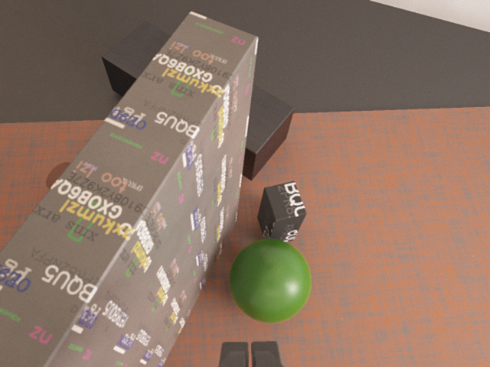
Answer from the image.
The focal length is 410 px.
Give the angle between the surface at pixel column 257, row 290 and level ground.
about 37 degrees
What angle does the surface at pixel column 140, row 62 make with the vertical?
about 90 degrees
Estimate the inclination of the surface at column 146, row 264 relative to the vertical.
about 0 degrees
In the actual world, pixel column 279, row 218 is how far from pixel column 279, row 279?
about 5 cm
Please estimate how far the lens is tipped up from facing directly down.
about 28 degrees
